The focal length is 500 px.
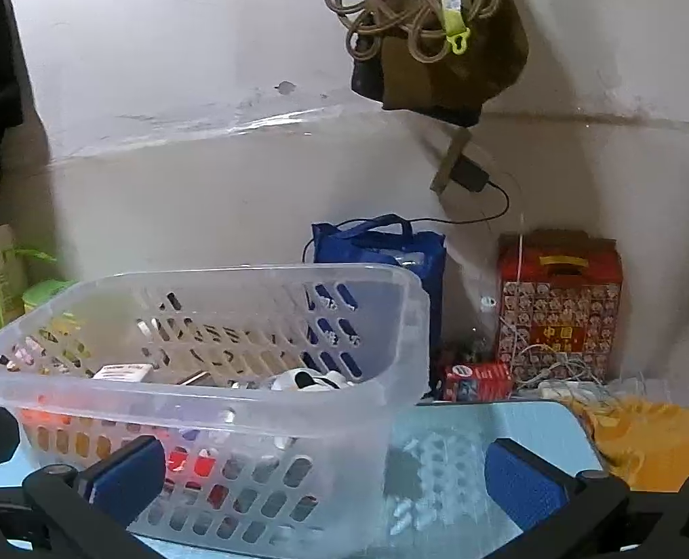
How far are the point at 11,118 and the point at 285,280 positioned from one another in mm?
1006

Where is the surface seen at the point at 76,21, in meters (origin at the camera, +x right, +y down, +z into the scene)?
(-0.606, -0.611, 0.935)

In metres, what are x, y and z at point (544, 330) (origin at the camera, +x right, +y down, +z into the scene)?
(0.406, 0.099, 0.962)

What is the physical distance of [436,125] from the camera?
0.926 m

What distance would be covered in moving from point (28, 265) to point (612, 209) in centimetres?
136.7

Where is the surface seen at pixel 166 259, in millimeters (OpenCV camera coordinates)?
(-398, -48, 1086)

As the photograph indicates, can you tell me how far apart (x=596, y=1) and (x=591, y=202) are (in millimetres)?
414

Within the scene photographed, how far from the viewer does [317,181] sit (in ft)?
3.252

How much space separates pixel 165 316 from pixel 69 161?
878mm

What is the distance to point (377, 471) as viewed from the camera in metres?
0.242

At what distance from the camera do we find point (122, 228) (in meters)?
1.075

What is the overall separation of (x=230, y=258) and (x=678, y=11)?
110.1 centimetres

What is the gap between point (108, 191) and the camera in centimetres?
105.3

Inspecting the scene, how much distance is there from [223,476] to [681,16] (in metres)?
1.120

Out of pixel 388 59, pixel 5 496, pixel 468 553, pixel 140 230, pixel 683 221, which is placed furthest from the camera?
pixel 140 230

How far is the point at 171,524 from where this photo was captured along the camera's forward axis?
0.261 meters

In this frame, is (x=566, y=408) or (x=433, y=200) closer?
(x=566, y=408)

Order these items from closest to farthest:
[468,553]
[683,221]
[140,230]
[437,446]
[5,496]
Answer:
[5,496], [468,553], [437,446], [683,221], [140,230]

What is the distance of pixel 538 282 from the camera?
934 millimetres

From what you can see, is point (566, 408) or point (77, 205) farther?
point (77, 205)

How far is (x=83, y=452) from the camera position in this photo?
247mm

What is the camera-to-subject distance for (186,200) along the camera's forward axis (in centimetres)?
103.8

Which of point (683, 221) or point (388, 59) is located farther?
point (683, 221)
